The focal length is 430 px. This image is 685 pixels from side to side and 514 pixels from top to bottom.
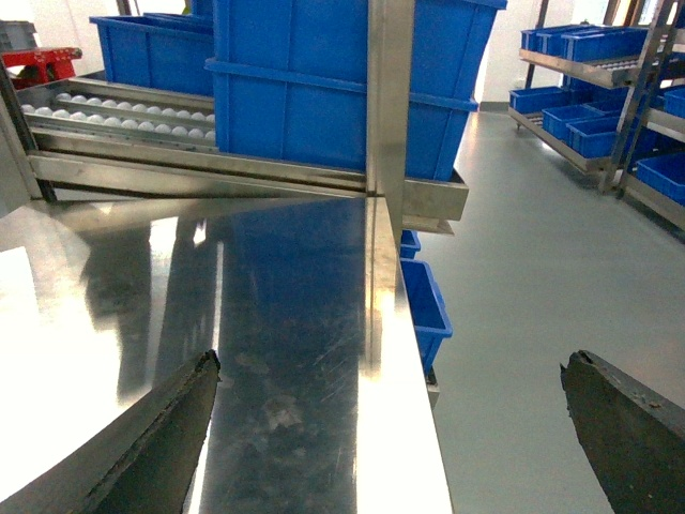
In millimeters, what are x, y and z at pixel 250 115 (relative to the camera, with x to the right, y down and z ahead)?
(-182, -275, 778)

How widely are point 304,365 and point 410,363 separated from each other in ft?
0.32

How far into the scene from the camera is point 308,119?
2.548 feet

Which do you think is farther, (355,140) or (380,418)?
(355,140)

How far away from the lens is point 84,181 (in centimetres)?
74.1

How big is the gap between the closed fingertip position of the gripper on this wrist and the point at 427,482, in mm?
237

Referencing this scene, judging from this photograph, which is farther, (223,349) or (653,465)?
(223,349)

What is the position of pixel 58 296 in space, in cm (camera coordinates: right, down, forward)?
(-33.4, 3.5, 48.6)

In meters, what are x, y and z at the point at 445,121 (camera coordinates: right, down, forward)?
(0.172, -0.261, 0.771)

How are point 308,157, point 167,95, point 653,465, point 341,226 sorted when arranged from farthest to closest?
point 167,95, point 308,157, point 341,226, point 653,465

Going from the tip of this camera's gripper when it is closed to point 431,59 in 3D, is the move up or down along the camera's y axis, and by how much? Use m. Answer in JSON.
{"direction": "up", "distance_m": 0.373}

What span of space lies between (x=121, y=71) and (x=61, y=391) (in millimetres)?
1078

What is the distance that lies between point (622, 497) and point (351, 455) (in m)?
0.26

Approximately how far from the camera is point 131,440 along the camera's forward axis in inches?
2.81

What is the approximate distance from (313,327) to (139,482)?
1.223ft

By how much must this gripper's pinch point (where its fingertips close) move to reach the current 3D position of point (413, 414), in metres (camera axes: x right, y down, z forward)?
(0.042, 0.098, 0.245)

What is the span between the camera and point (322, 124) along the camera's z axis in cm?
78.2

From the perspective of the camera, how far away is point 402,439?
32.5 centimetres

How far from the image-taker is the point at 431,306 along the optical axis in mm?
1206

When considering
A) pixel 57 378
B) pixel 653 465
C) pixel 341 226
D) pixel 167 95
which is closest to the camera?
pixel 653 465

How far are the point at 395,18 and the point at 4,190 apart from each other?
2.317 ft

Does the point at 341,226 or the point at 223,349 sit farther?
the point at 341,226

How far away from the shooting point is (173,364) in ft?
1.29

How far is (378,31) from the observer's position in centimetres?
61.9

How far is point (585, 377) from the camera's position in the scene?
0.09 metres

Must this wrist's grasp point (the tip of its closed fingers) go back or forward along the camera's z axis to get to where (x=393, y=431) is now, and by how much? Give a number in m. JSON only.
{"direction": "forward", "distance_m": 0.231}

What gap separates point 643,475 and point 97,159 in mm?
864
